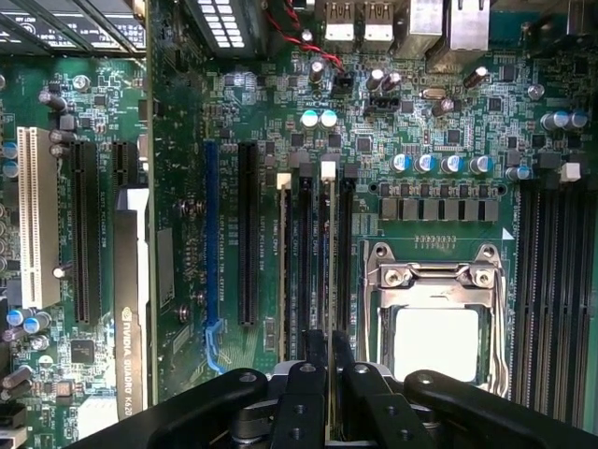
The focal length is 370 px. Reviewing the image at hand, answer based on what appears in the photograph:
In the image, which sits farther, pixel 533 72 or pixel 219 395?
pixel 533 72

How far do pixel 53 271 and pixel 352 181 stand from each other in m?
0.15

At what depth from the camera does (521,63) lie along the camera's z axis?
0.18m

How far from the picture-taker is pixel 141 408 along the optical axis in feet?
0.40

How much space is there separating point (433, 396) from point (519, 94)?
6.46 inches

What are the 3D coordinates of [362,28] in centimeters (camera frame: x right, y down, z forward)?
(3.0, -9.4, 17.2)

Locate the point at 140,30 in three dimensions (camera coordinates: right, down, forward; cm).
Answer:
(-8.0, -10.0, 18.4)

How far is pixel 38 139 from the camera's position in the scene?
16.9 cm

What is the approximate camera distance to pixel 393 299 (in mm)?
185

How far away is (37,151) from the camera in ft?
0.56

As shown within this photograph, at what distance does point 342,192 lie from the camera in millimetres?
184

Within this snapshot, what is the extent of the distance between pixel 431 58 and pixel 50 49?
0.18 meters

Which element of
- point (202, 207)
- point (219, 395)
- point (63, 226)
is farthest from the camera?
point (63, 226)

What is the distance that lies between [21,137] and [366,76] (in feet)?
0.55

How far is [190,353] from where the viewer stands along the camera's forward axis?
15.4cm

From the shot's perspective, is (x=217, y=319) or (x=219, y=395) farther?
(x=217, y=319)

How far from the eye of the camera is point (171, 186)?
131mm
